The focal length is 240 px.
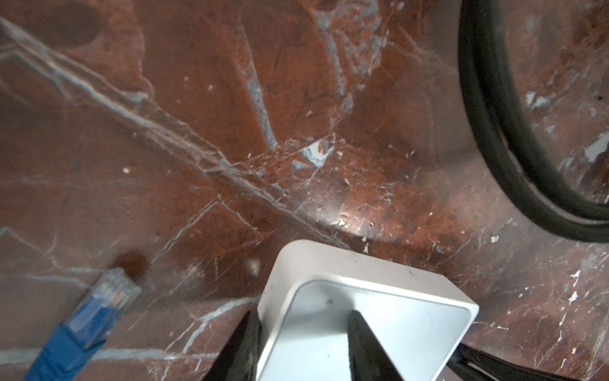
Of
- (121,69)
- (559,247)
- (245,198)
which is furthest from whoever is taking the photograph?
(559,247)

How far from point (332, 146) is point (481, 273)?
0.424 ft

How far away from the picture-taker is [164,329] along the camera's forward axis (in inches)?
3.93

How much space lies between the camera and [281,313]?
0.278 ft

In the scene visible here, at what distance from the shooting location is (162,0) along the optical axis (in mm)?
66

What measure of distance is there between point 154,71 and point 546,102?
172 millimetres

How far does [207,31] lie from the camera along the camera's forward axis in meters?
0.071

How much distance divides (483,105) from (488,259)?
0.111 m

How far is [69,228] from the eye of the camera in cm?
7.8

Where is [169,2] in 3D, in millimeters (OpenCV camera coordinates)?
(-38, -50, 67)

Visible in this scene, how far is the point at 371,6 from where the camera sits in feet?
0.267

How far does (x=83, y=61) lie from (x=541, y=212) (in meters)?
0.146

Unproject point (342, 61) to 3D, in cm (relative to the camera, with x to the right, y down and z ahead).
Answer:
(1.4, -4.3, 8.5)

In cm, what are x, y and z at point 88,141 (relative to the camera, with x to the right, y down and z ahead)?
(-6.6, -1.4, 7.2)

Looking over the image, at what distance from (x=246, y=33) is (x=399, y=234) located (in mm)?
104

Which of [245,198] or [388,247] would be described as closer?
[245,198]

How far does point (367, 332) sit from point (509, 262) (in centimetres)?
13.2

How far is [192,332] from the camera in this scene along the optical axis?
104 millimetres

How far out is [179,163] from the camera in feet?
0.265

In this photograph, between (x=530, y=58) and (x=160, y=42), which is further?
(x=530, y=58)

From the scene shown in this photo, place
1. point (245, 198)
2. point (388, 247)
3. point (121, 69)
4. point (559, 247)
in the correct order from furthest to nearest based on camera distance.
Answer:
1. point (559, 247)
2. point (388, 247)
3. point (245, 198)
4. point (121, 69)

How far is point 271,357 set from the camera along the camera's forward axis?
0.090 metres

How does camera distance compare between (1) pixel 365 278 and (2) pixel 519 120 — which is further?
(1) pixel 365 278
